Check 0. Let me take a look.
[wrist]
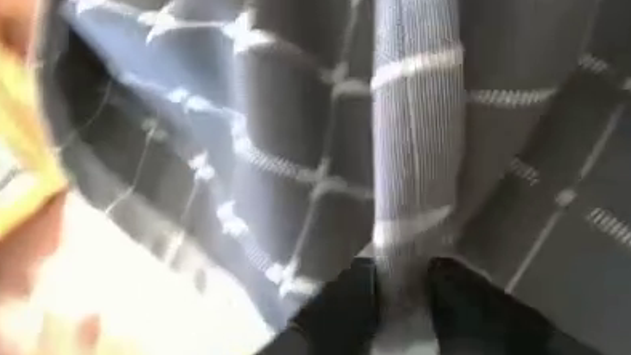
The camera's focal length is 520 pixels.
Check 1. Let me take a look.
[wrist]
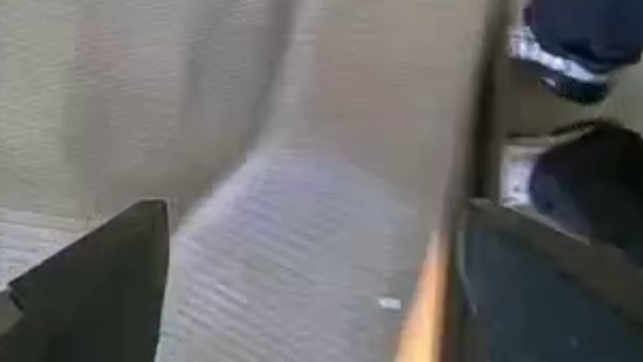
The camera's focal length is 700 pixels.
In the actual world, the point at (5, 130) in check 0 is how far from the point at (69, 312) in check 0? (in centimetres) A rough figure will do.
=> 10 cm
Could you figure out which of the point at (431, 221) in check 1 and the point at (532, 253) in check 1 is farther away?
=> The point at (431, 221) in check 1
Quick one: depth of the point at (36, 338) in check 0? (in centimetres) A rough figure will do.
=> 29 cm
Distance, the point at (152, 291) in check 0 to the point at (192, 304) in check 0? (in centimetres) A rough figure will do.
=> 2 cm
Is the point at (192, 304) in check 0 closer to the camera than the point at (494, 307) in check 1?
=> No
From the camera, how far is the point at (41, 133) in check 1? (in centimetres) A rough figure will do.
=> 19 cm
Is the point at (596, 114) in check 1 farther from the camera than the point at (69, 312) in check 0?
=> Yes
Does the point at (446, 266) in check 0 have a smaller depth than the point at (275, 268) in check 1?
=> Yes
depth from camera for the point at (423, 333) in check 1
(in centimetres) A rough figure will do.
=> 23 cm
